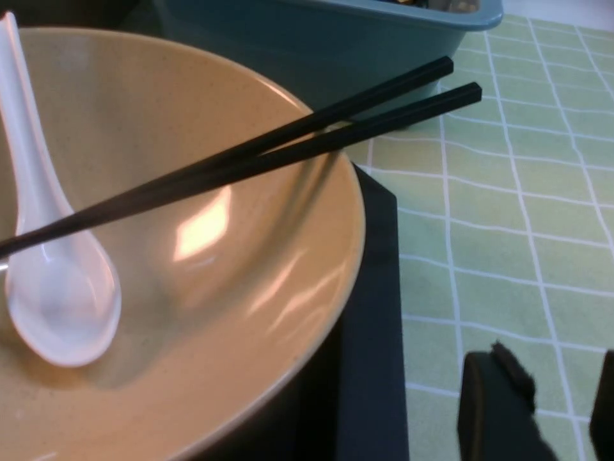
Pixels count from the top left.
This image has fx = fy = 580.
[request] Report the depth value at the spot at (183, 278). (in centimetres)
[reply] 24.5 centimetres
[request] Report the depth value at the bowl at (237, 256). (in centimetres)
[reply] 23.6 centimetres
[request] Report the depth value at the spot at (217, 257). (in centimetres)
[reply] 24.3 centimetres
[request] Report the depth value at the spot at (448, 264). (in centimetres)
[reply] 27.1 centimetres
[request] Report the depth value at the spot at (419, 141). (in centimetres)
[reply] 34.6 centimetres
[request] Report the depth value at the spot at (517, 216). (in centimetres)
[reply] 30.2 centimetres
[request] How far off is the spot at (499, 294) from whoever took this picture, in centimetres?
[reply] 26.0 centimetres
[request] Between the bowl at (237, 256) and the spot at (492, 304), how far is it, in centimetres?
[reply] 11.5 centimetres
